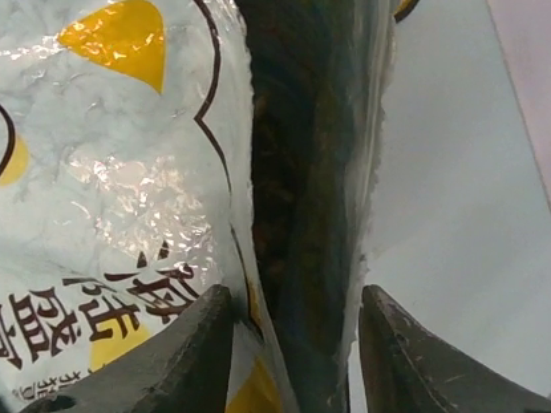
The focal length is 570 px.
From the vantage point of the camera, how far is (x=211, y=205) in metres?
0.14

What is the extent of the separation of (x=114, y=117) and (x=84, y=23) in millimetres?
21

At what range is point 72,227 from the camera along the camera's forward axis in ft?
0.47

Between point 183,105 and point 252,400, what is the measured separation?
0.247ft

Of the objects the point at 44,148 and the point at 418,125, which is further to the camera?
the point at 418,125

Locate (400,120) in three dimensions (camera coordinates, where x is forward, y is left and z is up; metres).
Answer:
(0.517, -0.113, 0.078)

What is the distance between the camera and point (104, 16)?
0.13 metres

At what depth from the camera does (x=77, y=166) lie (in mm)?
140

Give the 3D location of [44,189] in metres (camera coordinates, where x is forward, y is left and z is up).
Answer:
(0.143, 0.057, 0.004)

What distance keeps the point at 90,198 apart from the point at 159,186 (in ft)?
0.06

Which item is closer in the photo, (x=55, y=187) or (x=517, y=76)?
(x=55, y=187)

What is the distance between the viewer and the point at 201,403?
10.0 cm

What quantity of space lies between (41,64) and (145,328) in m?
0.07

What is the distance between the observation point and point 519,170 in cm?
61.9

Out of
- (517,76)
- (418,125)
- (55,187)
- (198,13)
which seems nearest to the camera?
(198,13)

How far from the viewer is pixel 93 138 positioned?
0.14m

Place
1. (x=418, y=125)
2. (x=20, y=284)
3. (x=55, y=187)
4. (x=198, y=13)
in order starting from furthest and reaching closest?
1. (x=418, y=125)
2. (x=20, y=284)
3. (x=55, y=187)
4. (x=198, y=13)

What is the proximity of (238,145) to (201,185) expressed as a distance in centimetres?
1.4

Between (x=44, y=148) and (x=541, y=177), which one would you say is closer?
(x=44, y=148)

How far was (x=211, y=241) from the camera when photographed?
0.14m

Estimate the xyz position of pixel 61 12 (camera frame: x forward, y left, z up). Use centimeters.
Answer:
(12.7, 4.6, 4.2)

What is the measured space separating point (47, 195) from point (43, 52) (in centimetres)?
3.5

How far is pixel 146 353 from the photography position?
97 millimetres
